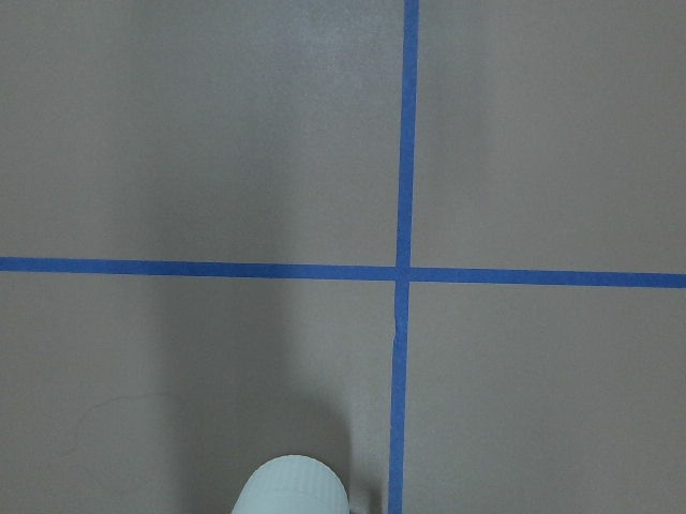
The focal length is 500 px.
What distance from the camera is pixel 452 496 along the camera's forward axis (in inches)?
13.83

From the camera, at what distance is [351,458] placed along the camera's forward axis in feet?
1.152

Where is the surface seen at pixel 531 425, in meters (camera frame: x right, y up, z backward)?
(0.132, -0.120, -0.349)

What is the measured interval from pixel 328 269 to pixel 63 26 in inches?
9.82

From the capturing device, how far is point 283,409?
0.350m

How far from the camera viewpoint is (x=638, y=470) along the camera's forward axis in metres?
0.350

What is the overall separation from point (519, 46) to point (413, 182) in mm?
118

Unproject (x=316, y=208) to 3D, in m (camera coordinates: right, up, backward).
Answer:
(-0.019, 0.033, -0.345)

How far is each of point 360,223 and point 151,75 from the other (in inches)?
6.98

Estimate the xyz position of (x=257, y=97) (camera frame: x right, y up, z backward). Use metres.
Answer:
(-0.060, 0.109, -0.343)

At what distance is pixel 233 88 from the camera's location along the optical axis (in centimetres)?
34.3

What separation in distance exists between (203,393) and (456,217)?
0.216 metres

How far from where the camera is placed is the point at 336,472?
35.2 centimetres

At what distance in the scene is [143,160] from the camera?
0.345 meters

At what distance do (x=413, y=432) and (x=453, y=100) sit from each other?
0.234 m

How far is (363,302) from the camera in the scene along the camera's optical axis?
0.347 metres

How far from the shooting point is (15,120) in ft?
1.131

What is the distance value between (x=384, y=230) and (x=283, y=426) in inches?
6.13
